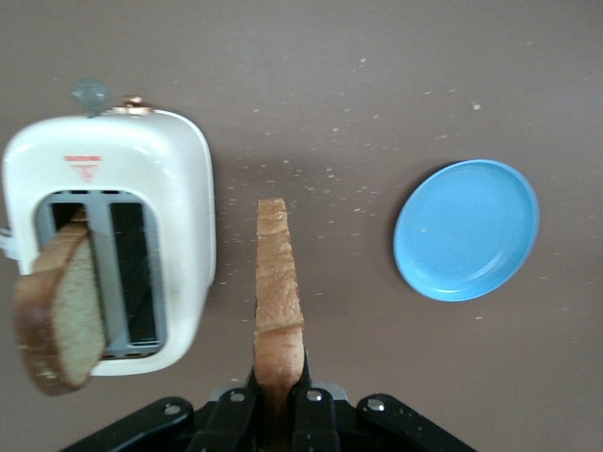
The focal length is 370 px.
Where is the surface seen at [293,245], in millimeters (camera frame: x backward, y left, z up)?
(-476, 15, -20)

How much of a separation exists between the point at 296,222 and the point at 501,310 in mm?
354

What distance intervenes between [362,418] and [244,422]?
0.112 ft

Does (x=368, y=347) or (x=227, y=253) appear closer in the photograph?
(x=227, y=253)

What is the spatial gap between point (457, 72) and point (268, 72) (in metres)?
0.224

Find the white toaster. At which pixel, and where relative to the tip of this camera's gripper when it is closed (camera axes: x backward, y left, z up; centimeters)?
(178, 169), offset (-11.6, 8.7, 10.9)

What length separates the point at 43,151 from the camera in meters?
0.251

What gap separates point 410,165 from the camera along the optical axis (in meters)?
0.462

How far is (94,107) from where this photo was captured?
26.3 centimetres

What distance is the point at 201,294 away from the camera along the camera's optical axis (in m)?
0.353

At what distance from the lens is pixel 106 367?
1.035ft

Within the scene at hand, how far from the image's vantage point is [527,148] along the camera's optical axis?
0.477 meters

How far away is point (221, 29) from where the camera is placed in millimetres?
384

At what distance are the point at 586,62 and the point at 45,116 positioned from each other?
25.01 inches

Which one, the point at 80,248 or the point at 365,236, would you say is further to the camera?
the point at 365,236

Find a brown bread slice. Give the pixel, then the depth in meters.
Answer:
(278, 282), 0.151 meters

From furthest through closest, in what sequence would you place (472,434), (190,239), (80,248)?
(472,434) > (190,239) > (80,248)

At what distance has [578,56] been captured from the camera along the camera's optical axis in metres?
0.446

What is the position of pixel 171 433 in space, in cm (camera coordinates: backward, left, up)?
(-10.3, 3.8, -5.8)
